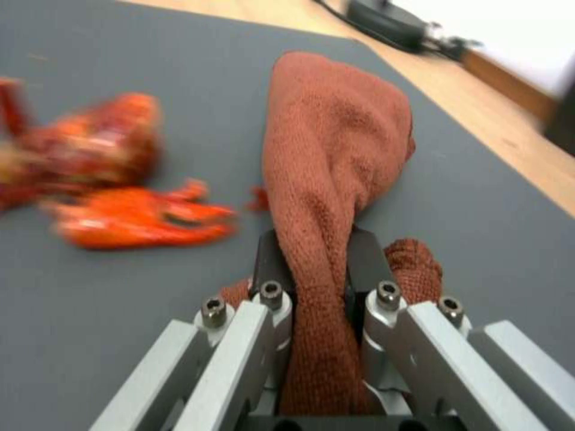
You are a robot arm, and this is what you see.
**Question:** Could you estimate how far the shrimp seen at x=120, y=182 is from the camera? Tell me briefly.
**Answer:** The camera sees the shrimp seen at x=120, y=182 at a depth of 0.150 meters.

**Question:** Could you estimate how far the surface at x=237, y=268 is from the camera? Tell me briefly.
**Answer:** The camera sees the surface at x=237, y=268 at a depth of 0.141 meters.

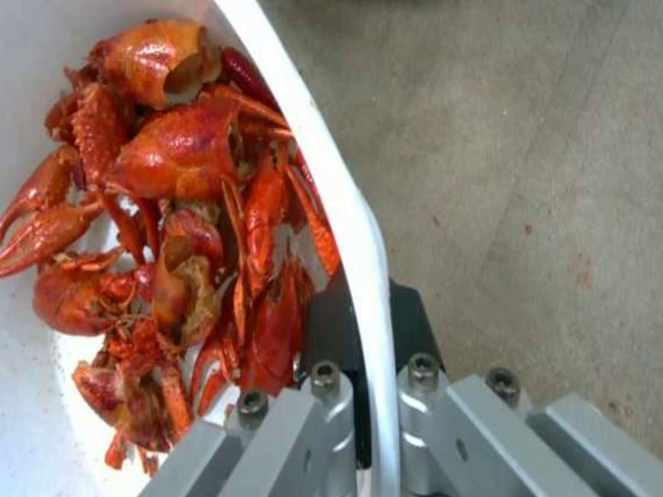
**Question:** Could you estimate how far the surface at x=80, y=270 is from the camera? Tell me briefly.
**Answer:** The camera sees the surface at x=80, y=270 at a depth of 0.171 meters.

**Question:** Could you estimate how far the shrimp seen at x=180, y=219 is from the camera? Tell me briefly.
**Answer:** The camera sees the shrimp seen at x=180, y=219 at a depth of 0.153 meters.

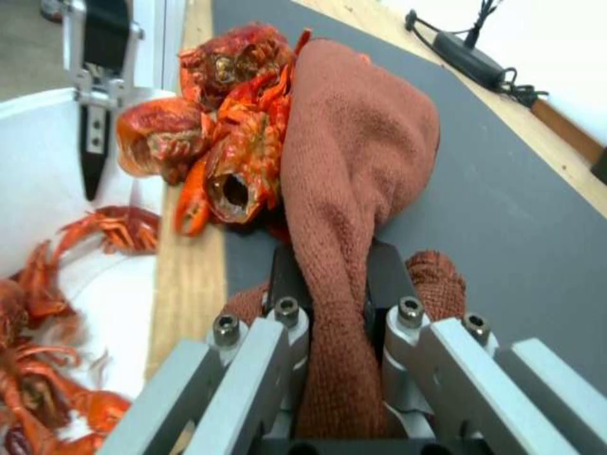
**Question:** Could you estimate how far the towel seen at x=354, y=158 is from the camera? Tell me briefly.
**Answer:** The camera sees the towel seen at x=354, y=158 at a depth of 0.134 meters.

**Question:** Could you estimate how far the surface at x=353, y=266 is from the camera? Tell me briefly.
**Answer:** The camera sees the surface at x=353, y=266 at a depth of 0.105 meters.

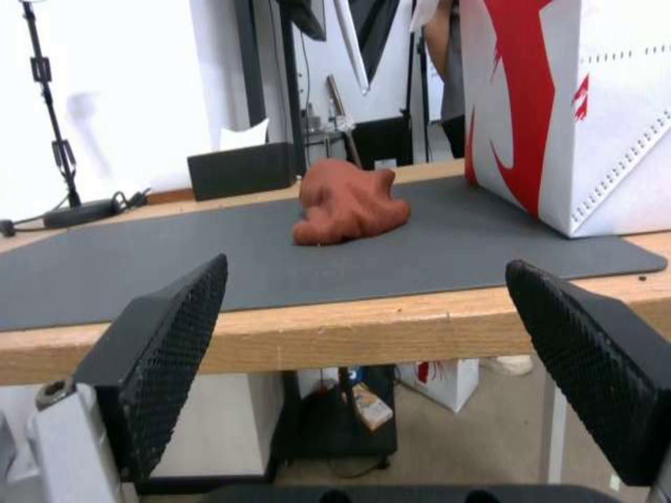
**Question:** Could you estimate how far the rust-red towel seen at x=349, y=203 is from the camera? Tell me briefly.
**Answer:** The camera sees the rust-red towel seen at x=349, y=203 at a depth of 0.382 meters.

**Question:** Could you estimate how far the surface at x=192, y=145 is from the camera? Tell me briefly.
**Answer:** The camera sees the surface at x=192, y=145 at a depth of 1.034 meters.

